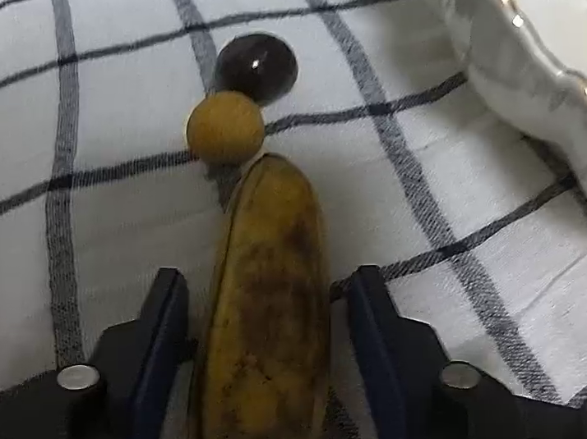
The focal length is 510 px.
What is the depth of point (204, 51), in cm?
19.2
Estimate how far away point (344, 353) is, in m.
0.118
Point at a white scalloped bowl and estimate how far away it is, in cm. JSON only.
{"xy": [531, 43], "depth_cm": 9.7}
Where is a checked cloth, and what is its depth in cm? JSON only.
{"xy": [62, 43], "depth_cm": 19.9}
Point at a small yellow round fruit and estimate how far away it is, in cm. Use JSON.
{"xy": [224, 130], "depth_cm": 14.5}
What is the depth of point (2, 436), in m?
0.063
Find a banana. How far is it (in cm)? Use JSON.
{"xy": [264, 347], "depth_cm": 9.6}
